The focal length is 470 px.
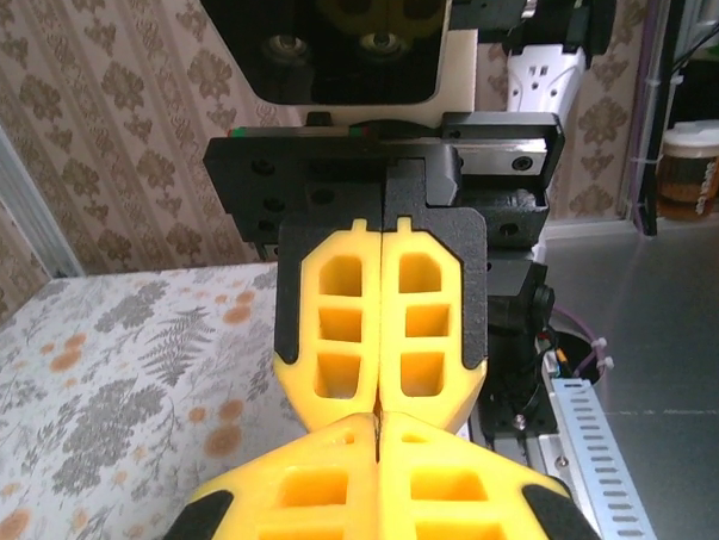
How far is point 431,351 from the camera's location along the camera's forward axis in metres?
0.108

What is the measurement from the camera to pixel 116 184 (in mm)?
797

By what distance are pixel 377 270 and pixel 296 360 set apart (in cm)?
2.9

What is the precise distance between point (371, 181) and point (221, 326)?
1.884 ft

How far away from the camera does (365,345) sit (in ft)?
0.360

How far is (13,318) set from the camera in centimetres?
75.0

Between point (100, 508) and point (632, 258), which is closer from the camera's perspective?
point (100, 508)

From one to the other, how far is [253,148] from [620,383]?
1.585 feet

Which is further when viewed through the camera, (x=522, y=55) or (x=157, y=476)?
(x=157, y=476)

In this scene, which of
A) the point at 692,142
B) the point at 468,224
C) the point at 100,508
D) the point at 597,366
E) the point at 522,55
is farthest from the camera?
the point at 692,142

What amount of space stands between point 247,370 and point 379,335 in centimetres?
49.9

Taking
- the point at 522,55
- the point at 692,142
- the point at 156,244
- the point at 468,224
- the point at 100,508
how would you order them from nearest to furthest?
the point at 468,224 → the point at 522,55 → the point at 100,508 → the point at 692,142 → the point at 156,244

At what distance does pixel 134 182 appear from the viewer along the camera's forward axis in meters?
0.792

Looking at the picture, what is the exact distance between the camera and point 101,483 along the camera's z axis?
18.51 inches

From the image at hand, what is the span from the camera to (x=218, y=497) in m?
0.064

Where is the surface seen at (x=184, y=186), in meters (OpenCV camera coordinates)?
(-0.296, -0.141, 0.787)

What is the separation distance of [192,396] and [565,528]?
558 millimetres

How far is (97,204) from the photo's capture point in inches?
32.44

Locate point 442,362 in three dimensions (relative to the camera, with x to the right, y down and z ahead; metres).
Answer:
(0.020, 0.022, 0.108)

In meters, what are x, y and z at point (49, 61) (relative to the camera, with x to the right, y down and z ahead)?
(-0.459, -0.309, 0.687)

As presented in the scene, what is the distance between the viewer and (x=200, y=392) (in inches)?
21.82

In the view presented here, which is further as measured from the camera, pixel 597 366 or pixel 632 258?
pixel 632 258

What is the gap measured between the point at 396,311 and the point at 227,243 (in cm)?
77.8
